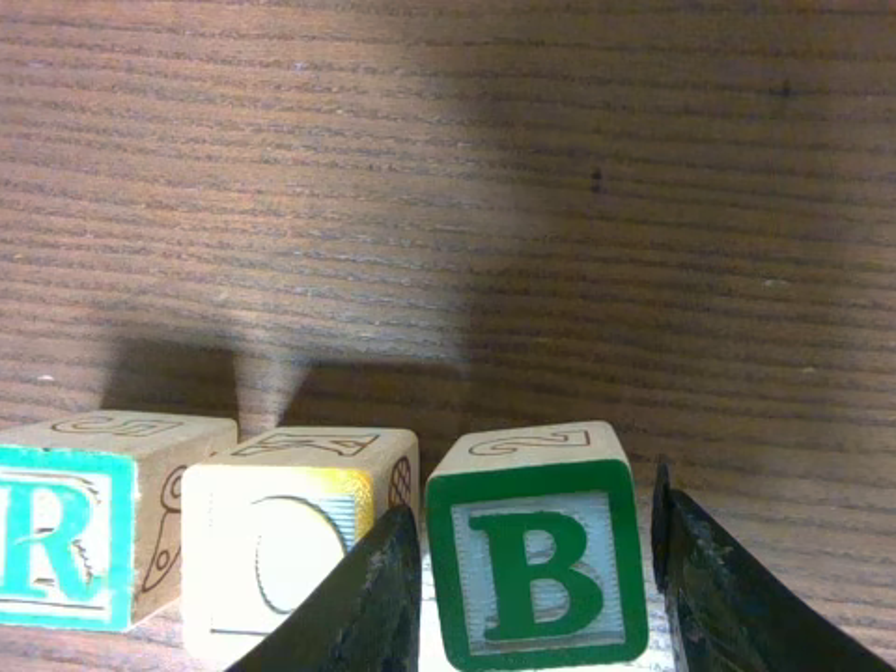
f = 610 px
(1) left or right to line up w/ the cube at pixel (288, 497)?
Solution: Left
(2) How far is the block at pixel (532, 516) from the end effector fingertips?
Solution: About 1.5 centimetres
